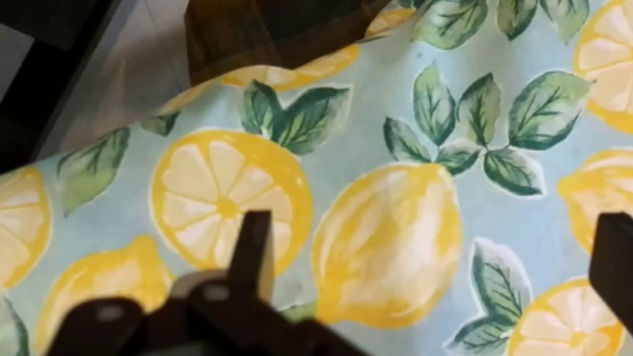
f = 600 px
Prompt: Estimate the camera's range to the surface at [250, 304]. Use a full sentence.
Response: The estimated depth of the surface at [250, 304] from the camera is 11.4 centimeters.

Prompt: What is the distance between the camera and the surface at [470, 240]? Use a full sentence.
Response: The distance from the camera to the surface at [470, 240] comes out to 31.1 centimeters.

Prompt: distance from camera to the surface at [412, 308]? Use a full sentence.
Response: The range from the camera to the surface at [412, 308] is 31.1 centimeters.

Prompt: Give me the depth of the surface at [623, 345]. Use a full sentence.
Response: The camera depth at the surface at [623, 345] is 31.9 centimeters.

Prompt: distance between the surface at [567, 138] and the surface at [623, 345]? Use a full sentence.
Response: Measured point to point, the surface at [567, 138] and the surface at [623, 345] are 11.5 centimeters apart.

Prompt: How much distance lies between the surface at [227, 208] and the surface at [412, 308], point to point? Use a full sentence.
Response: A string stretched from the surface at [227, 208] to the surface at [412, 308] would measure 10.8 centimeters.

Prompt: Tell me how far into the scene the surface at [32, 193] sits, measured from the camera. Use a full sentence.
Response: Looking through the camera, the surface at [32, 193] is about 29.5 centimeters away.

